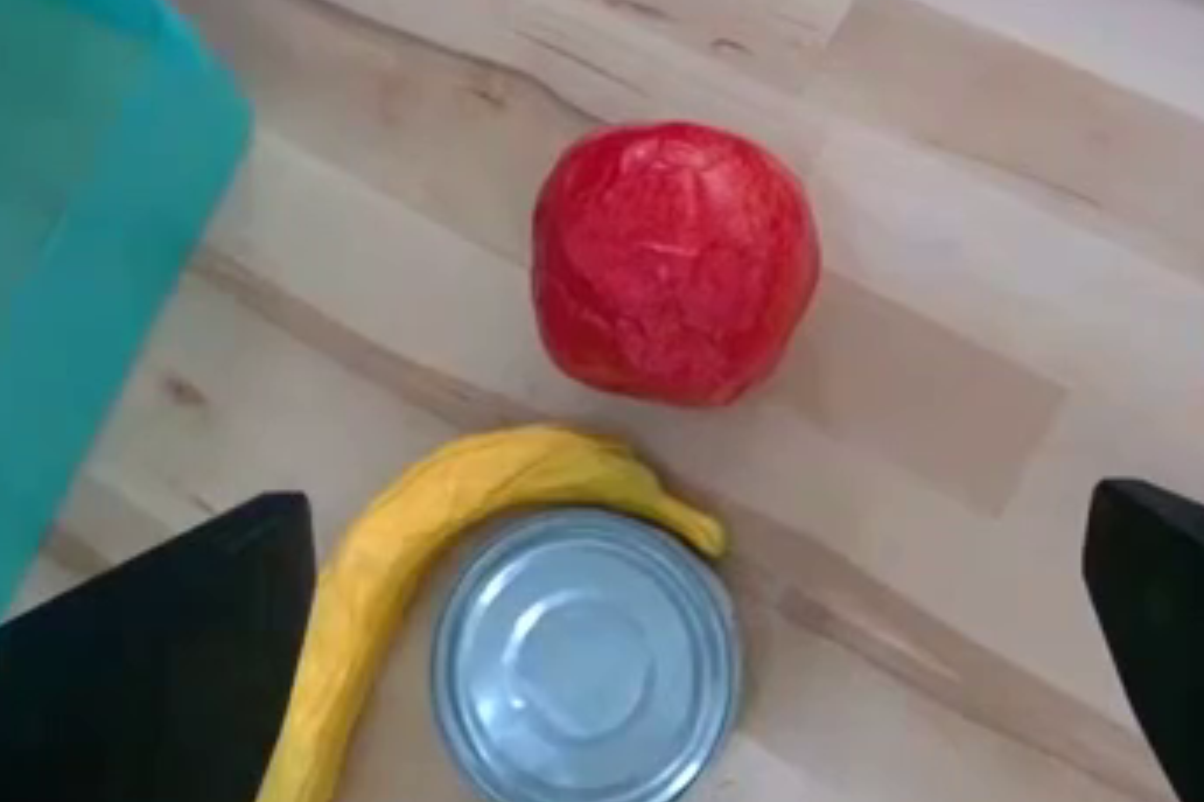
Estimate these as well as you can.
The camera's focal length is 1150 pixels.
Range to the red round fruit? I need it in cm. Digits only.
27.7
How wide does the red round fruit measure? I need it in cm. Digits only.
7.4
